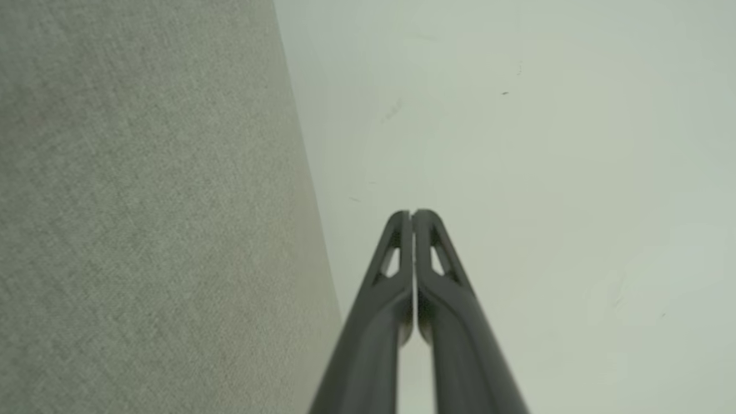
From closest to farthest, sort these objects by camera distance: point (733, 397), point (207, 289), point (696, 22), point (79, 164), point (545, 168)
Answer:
point (79, 164), point (207, 289), point (696, 22), point (545, 168), point (733, 397)

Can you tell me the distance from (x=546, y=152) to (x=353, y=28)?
0.344 m

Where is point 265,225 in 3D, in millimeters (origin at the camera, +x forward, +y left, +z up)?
(295, 71, -12)

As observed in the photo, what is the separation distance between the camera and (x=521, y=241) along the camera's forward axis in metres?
0.725

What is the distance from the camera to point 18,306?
126mm

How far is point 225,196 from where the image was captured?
237 mm

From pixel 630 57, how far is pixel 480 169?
26.5cm

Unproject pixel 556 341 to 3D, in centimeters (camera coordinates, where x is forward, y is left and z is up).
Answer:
(86.0, -39.1, -28.0)

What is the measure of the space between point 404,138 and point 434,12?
7.70 inches

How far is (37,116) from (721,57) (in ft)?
2.293

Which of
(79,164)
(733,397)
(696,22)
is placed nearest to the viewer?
(79,164)

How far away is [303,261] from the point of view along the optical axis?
0.386 m

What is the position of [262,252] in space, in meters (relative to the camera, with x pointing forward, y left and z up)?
(0.288, 0.071, -0.030)

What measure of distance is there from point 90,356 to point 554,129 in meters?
0.599

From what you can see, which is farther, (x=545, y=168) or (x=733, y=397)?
(x=733, y=397)

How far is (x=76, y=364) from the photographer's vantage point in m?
0.146

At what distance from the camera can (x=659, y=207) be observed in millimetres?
636

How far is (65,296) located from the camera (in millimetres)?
140

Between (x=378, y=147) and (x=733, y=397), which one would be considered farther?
(x=733, y=397)

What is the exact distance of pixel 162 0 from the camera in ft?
0.579

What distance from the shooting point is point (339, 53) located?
569 millimetres

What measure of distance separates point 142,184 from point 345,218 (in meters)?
0.585

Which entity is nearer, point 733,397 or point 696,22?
point 696,22
